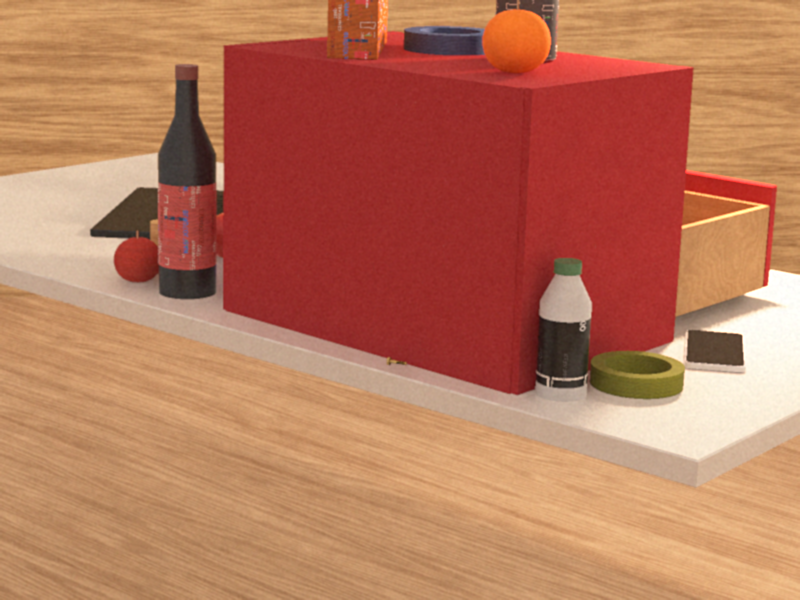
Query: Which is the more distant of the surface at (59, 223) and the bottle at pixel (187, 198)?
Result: the surface at (59, 223)
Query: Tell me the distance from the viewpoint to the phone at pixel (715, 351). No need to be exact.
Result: 2.0 m
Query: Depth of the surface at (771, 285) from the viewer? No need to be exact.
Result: 2.3 m
